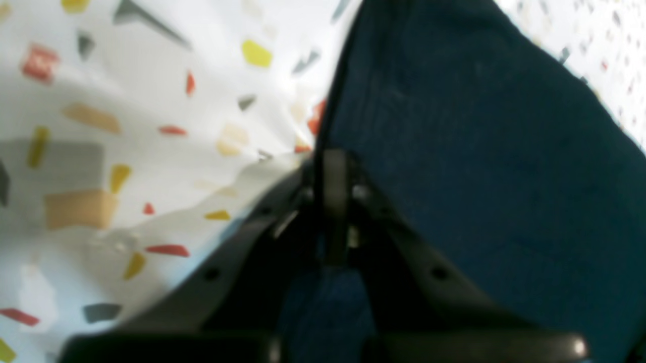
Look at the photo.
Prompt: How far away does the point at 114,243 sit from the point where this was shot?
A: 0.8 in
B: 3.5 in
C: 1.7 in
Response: B

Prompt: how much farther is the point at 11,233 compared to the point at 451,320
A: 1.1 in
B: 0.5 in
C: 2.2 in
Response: A

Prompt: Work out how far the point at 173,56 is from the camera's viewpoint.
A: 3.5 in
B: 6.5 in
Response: A

